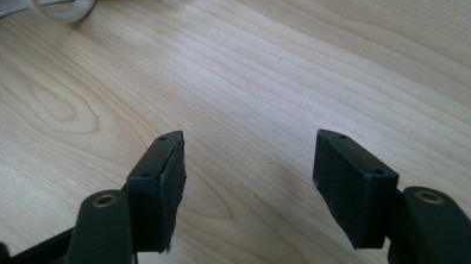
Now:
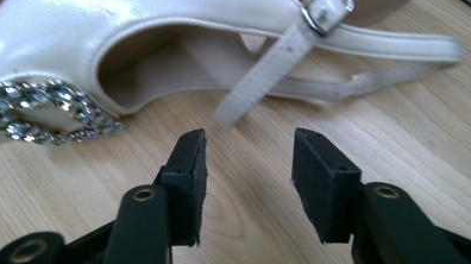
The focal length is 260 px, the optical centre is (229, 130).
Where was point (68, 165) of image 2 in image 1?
out of view
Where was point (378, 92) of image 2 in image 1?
out of view
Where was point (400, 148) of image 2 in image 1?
[241, 20]
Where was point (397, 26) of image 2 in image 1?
out of view
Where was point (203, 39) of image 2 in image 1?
out of view
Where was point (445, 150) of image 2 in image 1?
[282, 14]
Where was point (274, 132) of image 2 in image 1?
[120, 30]
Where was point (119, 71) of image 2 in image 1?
out of view
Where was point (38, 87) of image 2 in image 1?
out of view
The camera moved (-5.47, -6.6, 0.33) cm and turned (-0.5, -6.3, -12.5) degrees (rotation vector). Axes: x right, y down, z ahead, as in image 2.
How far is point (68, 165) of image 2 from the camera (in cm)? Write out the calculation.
In image 1: out of view, so can't triangulate
Depth ~ 14.1 cm
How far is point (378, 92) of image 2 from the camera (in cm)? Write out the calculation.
In image 1: out of view, so can't triangulate
Depth ~ 14.3 cm
